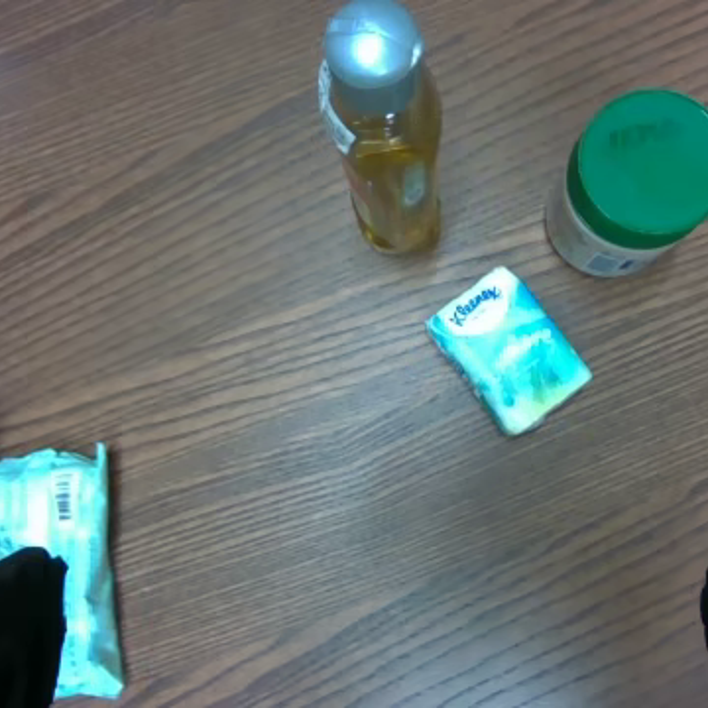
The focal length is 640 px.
Q1. From the camera's view, is it untrue that the green-lidded jar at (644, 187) is not to the left of the teal tissue pack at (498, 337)?
A1. no

Q2. With focus locked on the teal tissue pack, does the bottle at (376, 85) sit in front of the focus or behind the focus?
A2. in front of the focus

Q3. If this image were rotated a full 360 degrees, on which side of the green-lidded jar would the teal tissue pack be, left or right?
A3. left

Q4. With a depth crop keeping only points closer than some threshold, which of the teal tissue pack or the bottle at (376, 85) could be kept while the other is removed?
A4. the bottle

Q5. Would the teal tissue pack have a smaller row number than the bottle at (376, 85) in an image array where row 0 is the top?
A5. no

